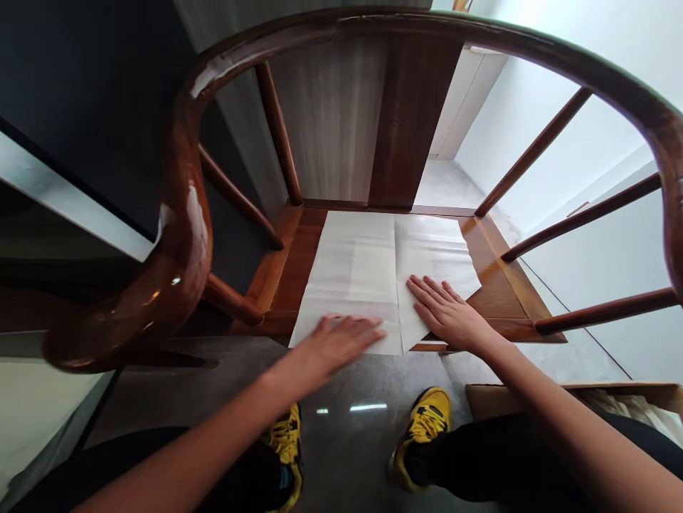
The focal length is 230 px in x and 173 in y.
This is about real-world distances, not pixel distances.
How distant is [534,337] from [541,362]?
0.68 metres

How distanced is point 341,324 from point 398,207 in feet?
1.44

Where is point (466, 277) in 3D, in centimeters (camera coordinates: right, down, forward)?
(25.9, 5.9, 45.0)

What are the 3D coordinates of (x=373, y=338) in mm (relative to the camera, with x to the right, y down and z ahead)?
(47, 155, 319)

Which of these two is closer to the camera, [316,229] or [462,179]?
[316,229]

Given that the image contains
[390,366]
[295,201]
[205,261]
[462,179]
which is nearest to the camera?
[205,261]

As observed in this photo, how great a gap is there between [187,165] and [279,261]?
283 millimetres

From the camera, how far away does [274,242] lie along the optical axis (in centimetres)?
47.2

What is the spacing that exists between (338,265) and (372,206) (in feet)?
0.86

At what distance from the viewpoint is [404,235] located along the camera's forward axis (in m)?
0.53

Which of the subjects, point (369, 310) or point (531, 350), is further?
point (531, 350)

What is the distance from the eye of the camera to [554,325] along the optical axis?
346mm

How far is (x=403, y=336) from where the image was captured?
0.36 meters

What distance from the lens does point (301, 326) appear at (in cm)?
37.2

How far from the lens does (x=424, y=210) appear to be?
2.459 feet

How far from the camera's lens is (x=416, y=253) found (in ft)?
1.62

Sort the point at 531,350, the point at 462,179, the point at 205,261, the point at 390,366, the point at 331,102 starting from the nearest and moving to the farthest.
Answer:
1. the point at 205,261
2. the point at 331,102
3. the point at 390,366
4. the point at 531,350
5. the point at 462,179

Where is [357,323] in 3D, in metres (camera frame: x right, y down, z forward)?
(0.024, 0.133, 0.335)

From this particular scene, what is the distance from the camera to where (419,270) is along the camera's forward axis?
46.2cm

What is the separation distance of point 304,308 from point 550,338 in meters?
0.44

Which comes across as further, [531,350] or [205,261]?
[531,350]

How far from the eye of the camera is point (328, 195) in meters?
0.71

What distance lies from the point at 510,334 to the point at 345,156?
63.3cm
